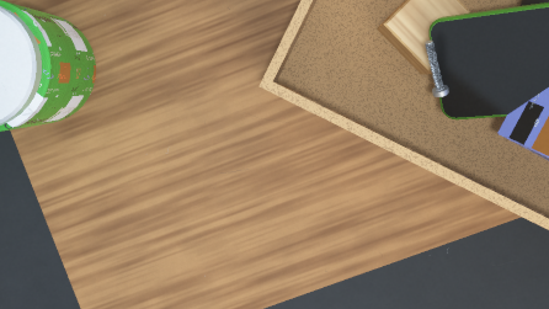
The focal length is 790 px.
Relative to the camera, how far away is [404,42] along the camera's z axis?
1.848 ft

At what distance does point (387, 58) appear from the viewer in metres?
0.614

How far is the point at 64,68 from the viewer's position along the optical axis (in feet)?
1.744

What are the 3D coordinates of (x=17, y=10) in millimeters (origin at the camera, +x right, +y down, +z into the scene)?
(-163, -91, 497)

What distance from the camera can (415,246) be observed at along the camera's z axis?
0.630 metres

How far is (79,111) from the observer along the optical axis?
0.626 m

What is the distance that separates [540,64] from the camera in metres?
0.518

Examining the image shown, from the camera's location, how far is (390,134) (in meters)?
0.619

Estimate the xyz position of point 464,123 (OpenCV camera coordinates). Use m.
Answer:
(0.148, -0.024, 0.617)

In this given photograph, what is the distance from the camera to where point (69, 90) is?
1.821ft

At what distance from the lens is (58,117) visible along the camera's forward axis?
588 mm
